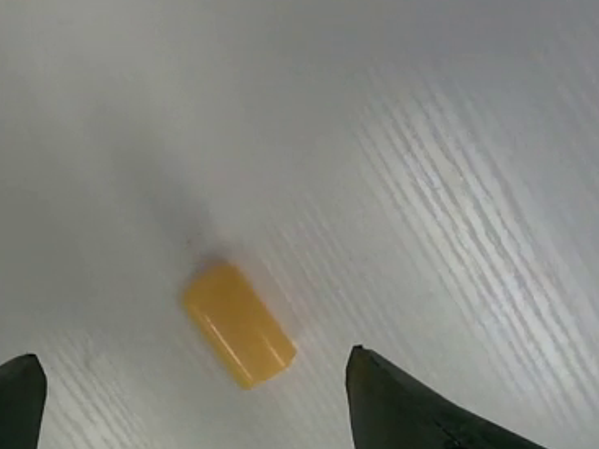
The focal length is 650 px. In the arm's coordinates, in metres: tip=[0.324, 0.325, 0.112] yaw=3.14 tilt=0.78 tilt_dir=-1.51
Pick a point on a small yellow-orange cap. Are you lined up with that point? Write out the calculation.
Small yellow-orange cap: pixel (240, 324)
Where the gripper would land, going straight down: (215, 318)
Offset right in the image ≈ 0.008 m
Offset up in the image ≈ -0.002 m
Image right, in the arm's axes = (cos(yaw), sin(yaw)) = (cos(3.14), sin(3.14)) = (-1.000, 0.002)
Image up, in the arm's axes = (-sin(yaw), cos(yaw)) = (-0.002, -1.000)
Move = offset right · image right + offset up · image up = 0.008 · (-1.000, 0.002) + (-0.002) · (-0.002, -1.000) = (-0.008, 0.002) m
Goal = tip + move = (0.324, 0.325) + (-0.008, 0.002) = (0.316, 0.327) m
Length of the move = √((-0.008)² + 0.002²) = 0.008 m
Lined up (within 0.02 m)? 0.008 < 0.02, so yes
